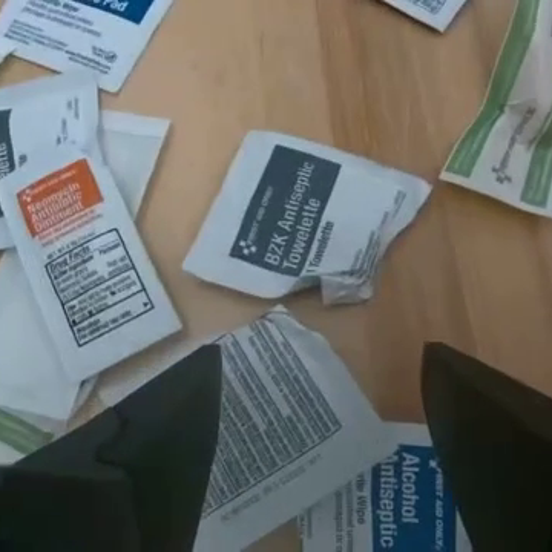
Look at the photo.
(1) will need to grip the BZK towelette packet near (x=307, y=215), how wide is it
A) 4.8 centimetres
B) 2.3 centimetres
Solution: A
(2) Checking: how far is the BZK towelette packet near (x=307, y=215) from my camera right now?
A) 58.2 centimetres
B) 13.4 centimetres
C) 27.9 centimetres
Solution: B
